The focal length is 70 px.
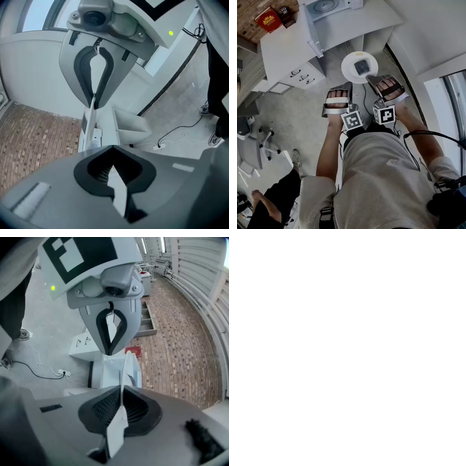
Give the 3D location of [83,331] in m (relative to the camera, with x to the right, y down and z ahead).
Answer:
(-0.598, -0.377, 1.216)

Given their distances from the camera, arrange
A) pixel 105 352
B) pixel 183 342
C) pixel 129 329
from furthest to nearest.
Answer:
pixel 183 342
pixel 105 352
pixel 129 329

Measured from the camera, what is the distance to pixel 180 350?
740 mm

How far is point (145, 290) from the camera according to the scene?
1232 millimetres

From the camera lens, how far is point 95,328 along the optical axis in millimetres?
103

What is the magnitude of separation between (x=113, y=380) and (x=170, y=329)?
3.913 feet

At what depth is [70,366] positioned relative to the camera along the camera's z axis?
0.935 m

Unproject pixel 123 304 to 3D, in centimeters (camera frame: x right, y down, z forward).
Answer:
(1.1, -5.9, 7.5)

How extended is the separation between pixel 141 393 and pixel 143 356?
99.3 centimetres

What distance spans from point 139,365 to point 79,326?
1228 mm

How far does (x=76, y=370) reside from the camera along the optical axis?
1.007 meters

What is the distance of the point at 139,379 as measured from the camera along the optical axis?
65.6 centimetres

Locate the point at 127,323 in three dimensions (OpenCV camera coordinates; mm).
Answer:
(17, -40, 91)

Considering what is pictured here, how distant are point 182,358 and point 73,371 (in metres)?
1.644

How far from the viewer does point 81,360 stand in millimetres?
1130

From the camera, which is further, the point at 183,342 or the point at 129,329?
the point at 183,342

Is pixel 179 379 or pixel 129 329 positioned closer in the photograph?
pixel 129 329

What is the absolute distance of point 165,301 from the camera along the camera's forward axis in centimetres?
110.6

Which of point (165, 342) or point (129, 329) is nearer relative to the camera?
point (129, 329)

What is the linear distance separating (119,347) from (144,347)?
39.60 inches

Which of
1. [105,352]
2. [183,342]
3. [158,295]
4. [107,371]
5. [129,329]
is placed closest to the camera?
[129,329]

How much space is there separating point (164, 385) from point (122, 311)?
3.431 feet

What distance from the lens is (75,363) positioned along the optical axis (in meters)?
1.019
